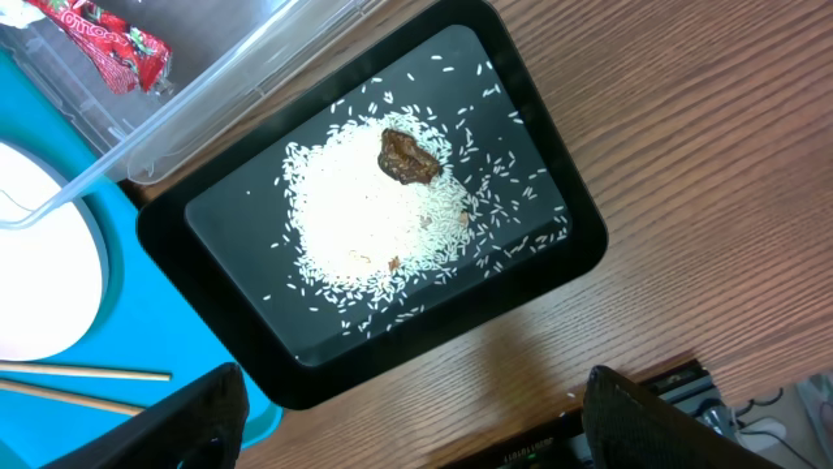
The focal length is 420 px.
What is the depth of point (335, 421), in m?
0.376
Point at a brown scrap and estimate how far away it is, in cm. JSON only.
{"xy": [409, 163], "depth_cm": 28.5}
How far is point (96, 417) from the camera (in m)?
0.388
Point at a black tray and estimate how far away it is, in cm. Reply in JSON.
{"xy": [203, 265], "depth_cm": 32.1}
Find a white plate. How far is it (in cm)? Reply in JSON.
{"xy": [54, 278], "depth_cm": 33.7}
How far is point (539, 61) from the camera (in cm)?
27.0
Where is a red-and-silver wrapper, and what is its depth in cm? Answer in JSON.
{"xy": [128, 54], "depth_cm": 23.5}
